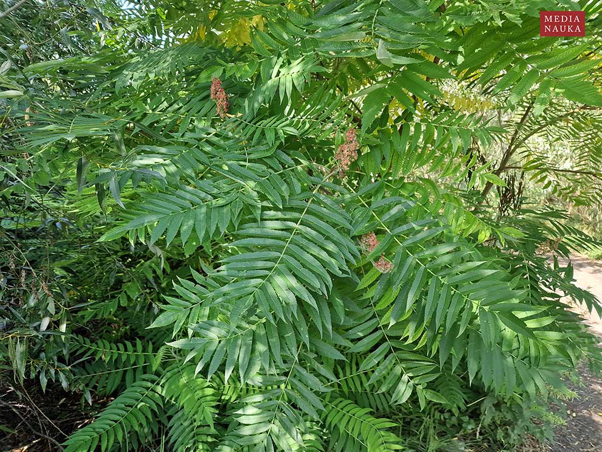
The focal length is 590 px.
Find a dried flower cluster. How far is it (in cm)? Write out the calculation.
Position in the image: (348, 149)
Endpoints: (342, 169), (354, 128)
Span in pixels = √((354 - 342)² + (169 - 128)²) = 43 px
True span ≈ 13.0 cm
Distance from the camera = focal length × true span / span in pixels = 590 × 13.0 / 43 = 178.4 cm
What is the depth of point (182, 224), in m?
1.70
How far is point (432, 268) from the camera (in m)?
1.73
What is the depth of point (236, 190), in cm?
171.2
